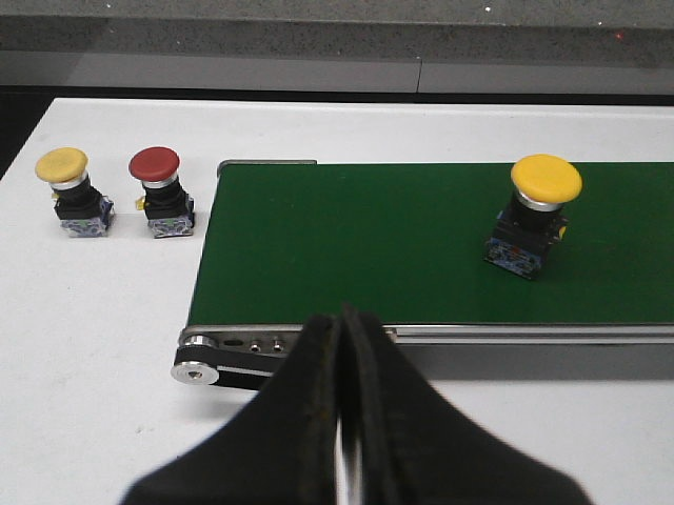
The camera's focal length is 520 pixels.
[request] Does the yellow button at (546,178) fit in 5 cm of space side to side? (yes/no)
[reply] Yes.
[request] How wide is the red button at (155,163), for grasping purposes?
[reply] About 3.6 cm.
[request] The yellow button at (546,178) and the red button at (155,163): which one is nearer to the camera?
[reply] The yellow button.
